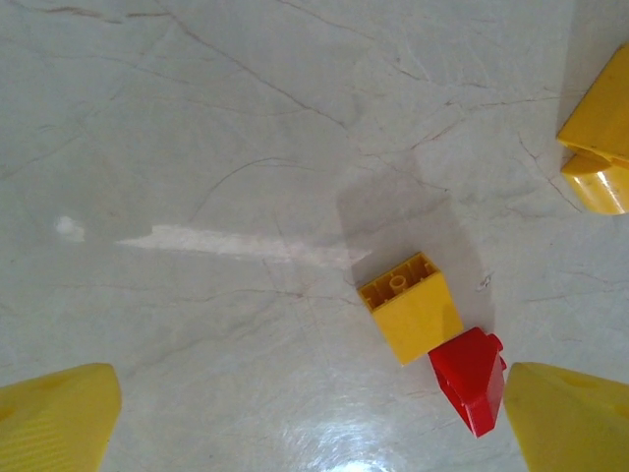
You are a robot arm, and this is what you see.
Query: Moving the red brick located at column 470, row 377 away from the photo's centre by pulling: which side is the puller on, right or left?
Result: Right
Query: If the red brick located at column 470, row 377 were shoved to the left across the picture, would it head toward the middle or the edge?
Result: The middle
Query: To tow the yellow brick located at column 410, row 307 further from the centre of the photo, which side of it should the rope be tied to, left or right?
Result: Right
